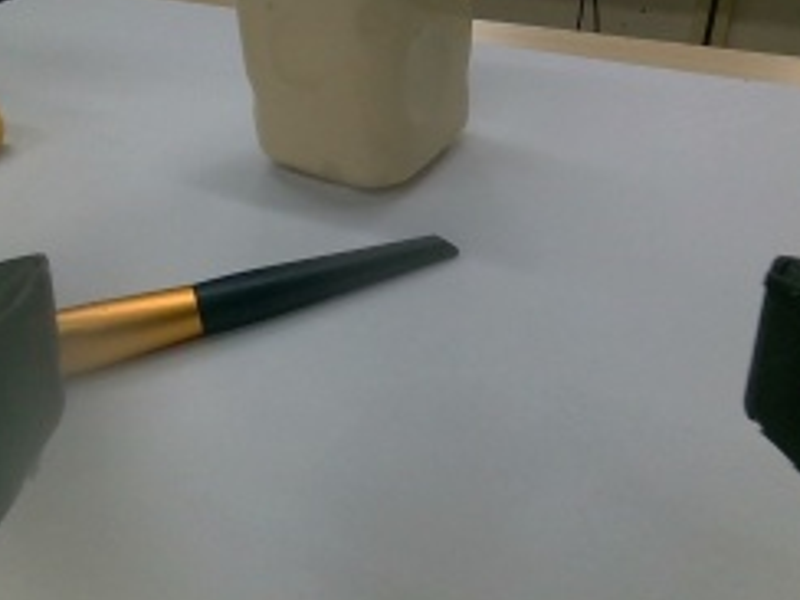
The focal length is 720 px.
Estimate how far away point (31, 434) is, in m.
0.080
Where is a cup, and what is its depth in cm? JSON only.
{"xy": [355, 27], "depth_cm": 26.2}
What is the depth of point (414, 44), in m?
0.274
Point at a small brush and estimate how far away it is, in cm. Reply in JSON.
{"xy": [283, 286], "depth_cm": 24.5}
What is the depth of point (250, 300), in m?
0.241
